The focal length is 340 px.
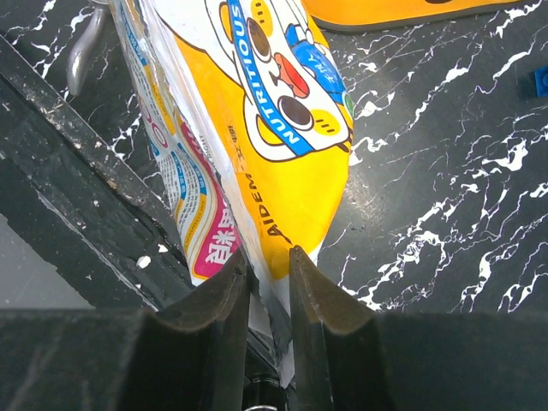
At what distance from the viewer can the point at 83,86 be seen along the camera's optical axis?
38.7 cm

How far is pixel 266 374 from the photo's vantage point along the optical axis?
1.345 feet

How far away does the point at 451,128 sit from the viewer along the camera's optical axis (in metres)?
0.398

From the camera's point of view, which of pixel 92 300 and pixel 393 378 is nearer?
pixel 393 378

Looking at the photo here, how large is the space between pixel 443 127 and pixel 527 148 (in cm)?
10.7

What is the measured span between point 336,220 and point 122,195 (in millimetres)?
260

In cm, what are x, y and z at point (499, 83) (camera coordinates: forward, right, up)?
(39.4, 26.7, 14.9)

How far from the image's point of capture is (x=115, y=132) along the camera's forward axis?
0.393m

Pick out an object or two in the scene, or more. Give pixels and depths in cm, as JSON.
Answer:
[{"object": "grey scoop", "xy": [81, 51], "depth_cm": 33.9}]

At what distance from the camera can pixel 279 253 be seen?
138 mm

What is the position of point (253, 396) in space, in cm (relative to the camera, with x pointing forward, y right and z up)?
(37.0, -2.3, -20.8)

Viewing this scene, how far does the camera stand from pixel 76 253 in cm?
40.6

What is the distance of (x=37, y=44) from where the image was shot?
38.1 cm

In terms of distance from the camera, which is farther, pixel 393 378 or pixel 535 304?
pixel 535 304

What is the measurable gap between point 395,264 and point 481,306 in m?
0.127

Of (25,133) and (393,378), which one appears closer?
(393,378)

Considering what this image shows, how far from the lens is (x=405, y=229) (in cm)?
41.0

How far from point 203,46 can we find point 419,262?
36.6 centimetres
